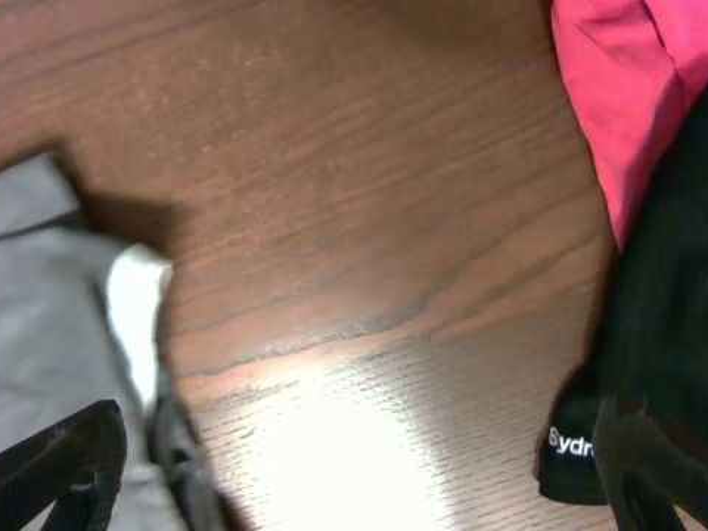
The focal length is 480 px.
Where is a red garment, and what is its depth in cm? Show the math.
Pixel: (643, 49)
Edges: (555, 39), (682, 116)
Span in the image = sqrt((682 - 555)^2 + (116 - 39)^2) = 149 px
Real span: about 7.3 cm
Distance from the camera = focal length * real span / span in the image = 480 * 7.3 / 149 = 23.5 cm
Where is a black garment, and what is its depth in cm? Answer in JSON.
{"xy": [702, 334], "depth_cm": 23.8}
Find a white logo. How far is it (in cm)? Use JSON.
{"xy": [577, 444], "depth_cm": 25.3}
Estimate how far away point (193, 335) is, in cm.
25.9
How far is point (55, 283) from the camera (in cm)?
25.7
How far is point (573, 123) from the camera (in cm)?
23.9
